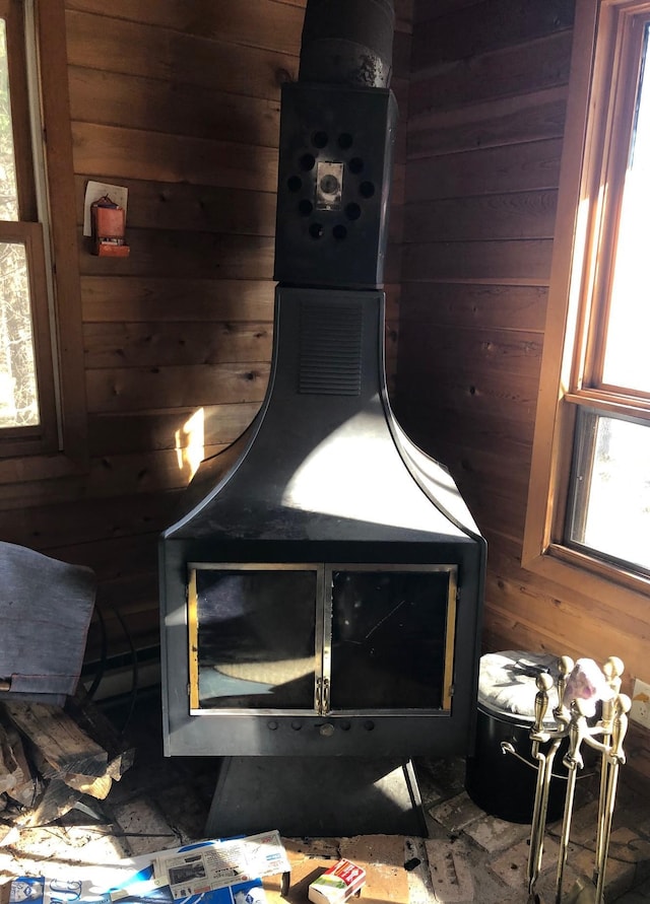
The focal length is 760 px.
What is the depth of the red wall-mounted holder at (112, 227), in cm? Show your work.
Endpoints: (105, 196), (111, 257)
True span ≈ 15.8 cm
Apparent span = sqrt((111 - 105)^2 + (257 - 196)^2) = 61 px
Depth = focal length * true span / apparent span = 760 * 15.8 / 61 = 196.9 cm
